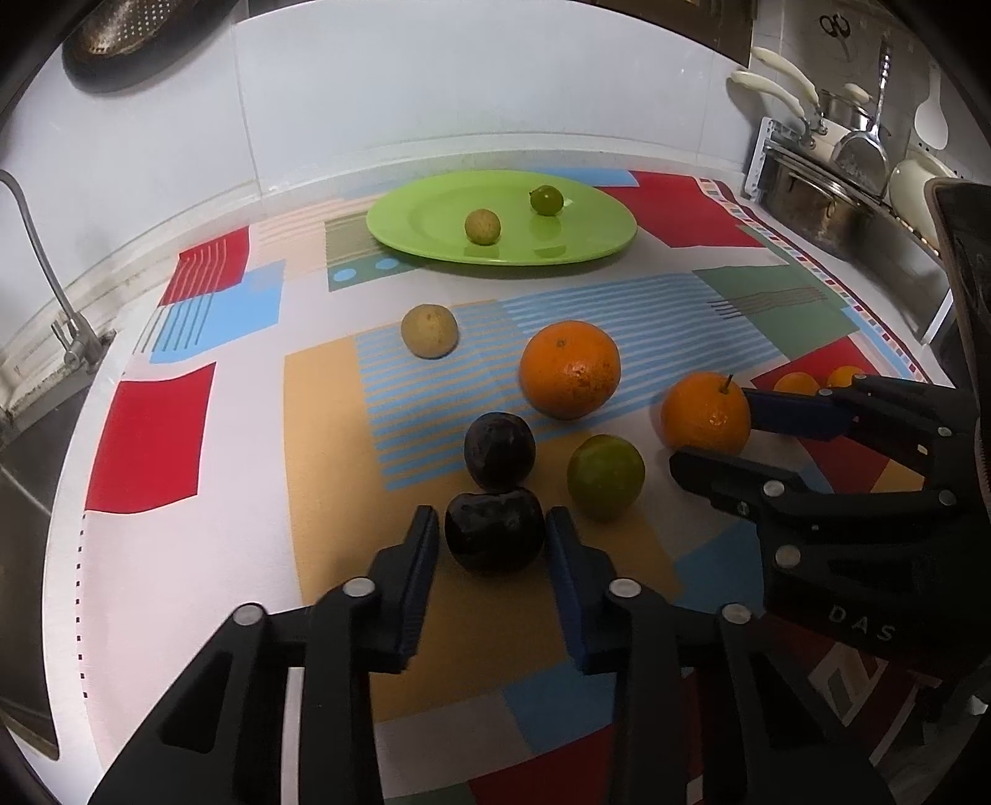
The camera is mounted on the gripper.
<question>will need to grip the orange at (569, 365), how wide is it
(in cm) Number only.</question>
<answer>4.0</answer>
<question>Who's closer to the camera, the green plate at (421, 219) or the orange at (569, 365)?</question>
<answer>orange</answer>
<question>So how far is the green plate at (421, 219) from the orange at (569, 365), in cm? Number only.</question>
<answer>21.9</answer>
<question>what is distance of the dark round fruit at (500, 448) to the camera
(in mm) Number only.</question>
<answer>128</answer>
